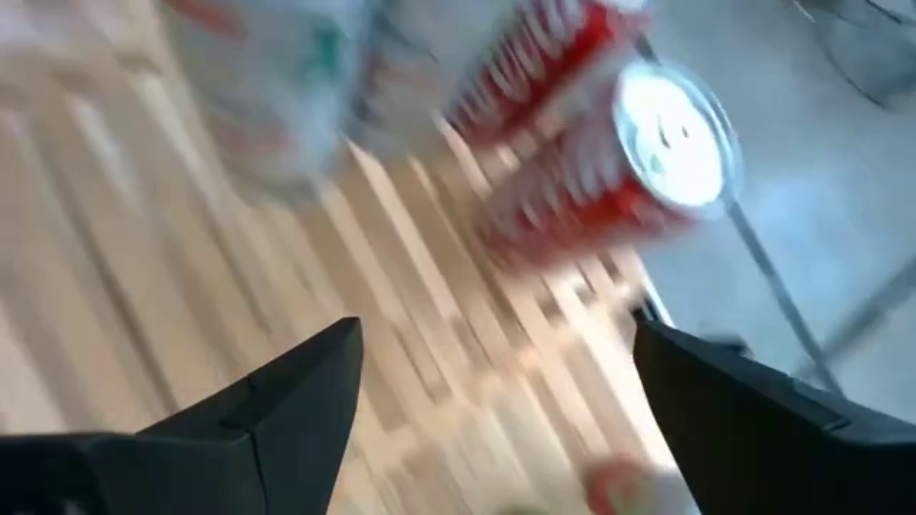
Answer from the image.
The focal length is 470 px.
Where does the can @ (634, 173) sit, left or right, with respect to the gripper? right
At what distance from the camera does the can @ (634, 173) appear? approx. 15.3 centimeters
